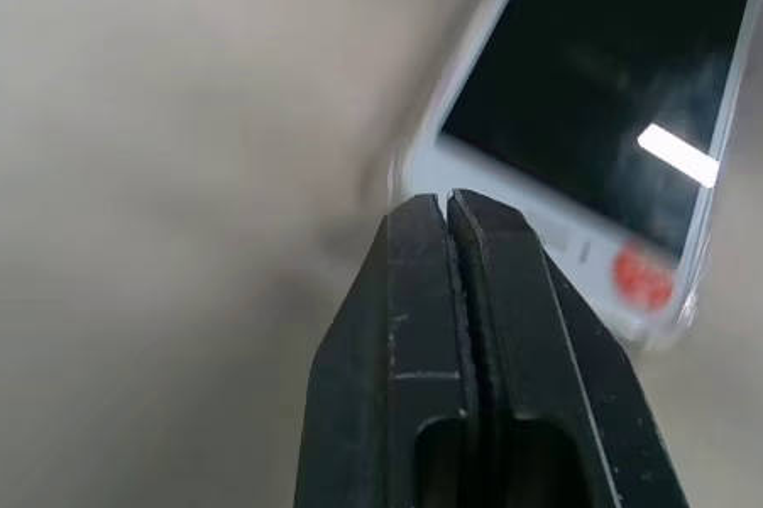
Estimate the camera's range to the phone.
0.135 m
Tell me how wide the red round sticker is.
0.012 m
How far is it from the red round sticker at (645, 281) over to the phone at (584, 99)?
0.039 m
